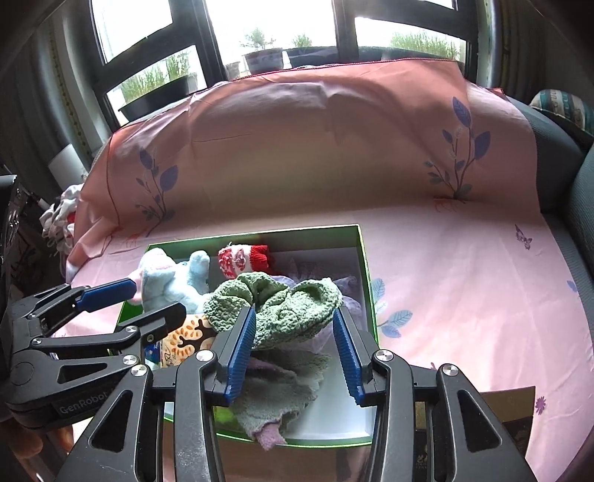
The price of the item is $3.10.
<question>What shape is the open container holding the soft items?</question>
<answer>Rectangular</answer>
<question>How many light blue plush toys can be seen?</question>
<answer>One</answer>
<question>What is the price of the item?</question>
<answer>$3.10</answer>
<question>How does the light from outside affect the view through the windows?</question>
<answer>The daylight is so bright that the view outside is washed out to white.</answer>
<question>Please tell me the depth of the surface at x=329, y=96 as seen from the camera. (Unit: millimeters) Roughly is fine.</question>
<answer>299 millimetres</answer>
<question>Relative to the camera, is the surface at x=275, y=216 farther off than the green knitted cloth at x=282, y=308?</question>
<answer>yes</answer>
